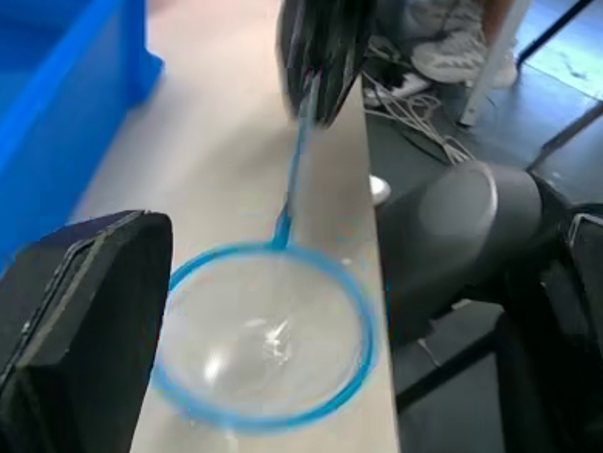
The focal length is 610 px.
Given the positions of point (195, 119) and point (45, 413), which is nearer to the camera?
point (45, 413)

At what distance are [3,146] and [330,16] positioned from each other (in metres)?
0.142

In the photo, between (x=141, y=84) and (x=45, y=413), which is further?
(x=141, y=84)

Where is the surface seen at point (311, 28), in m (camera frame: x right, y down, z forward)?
(0.004, -0.083, 0.260)

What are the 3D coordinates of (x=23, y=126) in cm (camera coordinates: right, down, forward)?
(-8.5, -3.1, 19.2)

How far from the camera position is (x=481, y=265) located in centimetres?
43.7

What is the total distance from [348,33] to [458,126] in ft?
3.782

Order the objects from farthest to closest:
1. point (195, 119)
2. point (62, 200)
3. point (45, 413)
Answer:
point (195, 119) > point (62, 200) > point (45, 413)

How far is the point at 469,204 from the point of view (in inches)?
16.79

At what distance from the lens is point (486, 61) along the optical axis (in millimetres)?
1308

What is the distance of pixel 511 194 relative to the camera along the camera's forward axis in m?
0.416

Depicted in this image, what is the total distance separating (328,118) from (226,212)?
6.8 centimetres

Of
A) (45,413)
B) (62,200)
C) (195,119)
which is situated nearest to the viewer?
(45,413)

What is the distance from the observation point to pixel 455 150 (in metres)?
1.290

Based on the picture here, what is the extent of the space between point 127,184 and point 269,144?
81 millimetres

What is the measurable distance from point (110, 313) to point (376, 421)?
195 millimetres

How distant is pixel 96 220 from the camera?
8.3cm

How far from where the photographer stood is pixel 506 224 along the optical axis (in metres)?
0.417

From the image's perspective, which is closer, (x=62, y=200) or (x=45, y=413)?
(x=45, y=413)

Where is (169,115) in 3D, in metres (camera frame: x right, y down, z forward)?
(-0.071, -0.060, 0.335)

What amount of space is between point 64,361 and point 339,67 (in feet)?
0.746

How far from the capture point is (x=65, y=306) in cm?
6.3

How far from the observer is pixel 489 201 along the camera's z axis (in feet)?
1.356
